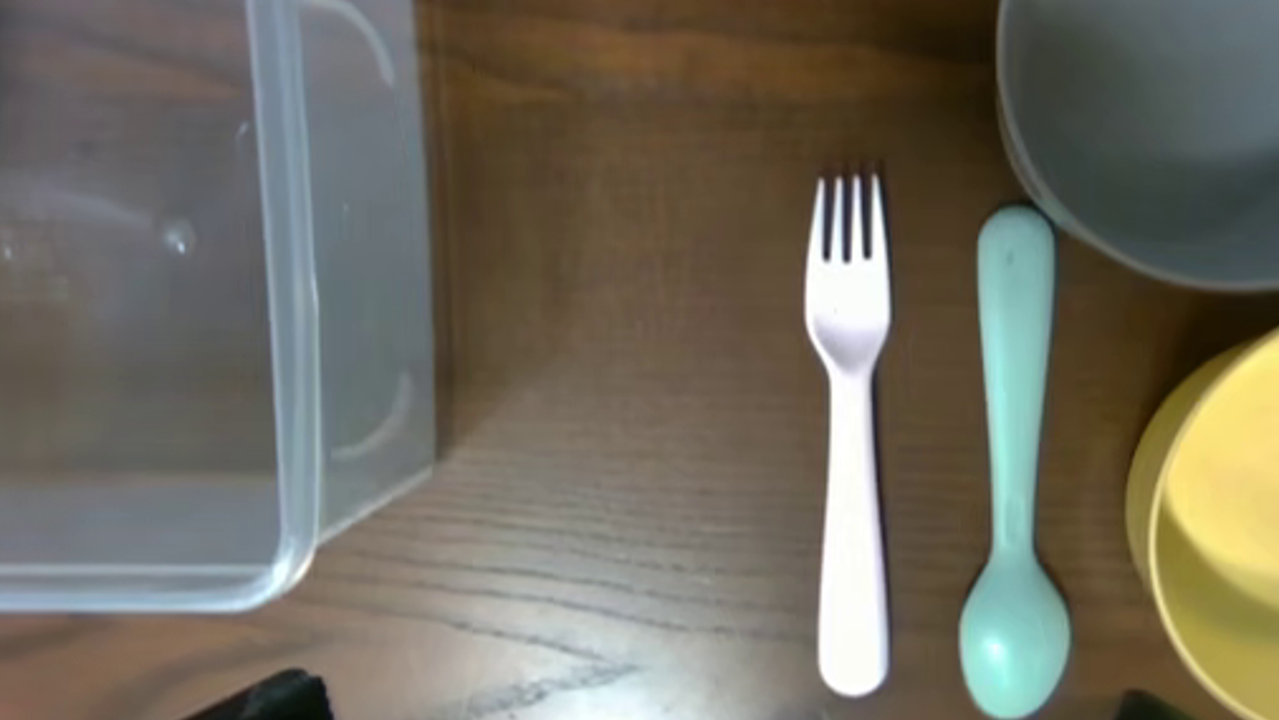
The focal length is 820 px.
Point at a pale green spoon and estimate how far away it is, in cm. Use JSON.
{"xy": [1014, 617], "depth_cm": 25.8}
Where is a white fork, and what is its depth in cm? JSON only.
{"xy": [848, 266], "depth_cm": 24.9}
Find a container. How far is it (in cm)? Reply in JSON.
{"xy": [173, 304], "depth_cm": 27.1}
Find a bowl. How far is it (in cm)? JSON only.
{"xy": [1247, 137], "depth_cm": 23.5}
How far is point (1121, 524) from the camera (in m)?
0.256
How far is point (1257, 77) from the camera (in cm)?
23.2
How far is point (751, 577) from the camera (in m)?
0.268
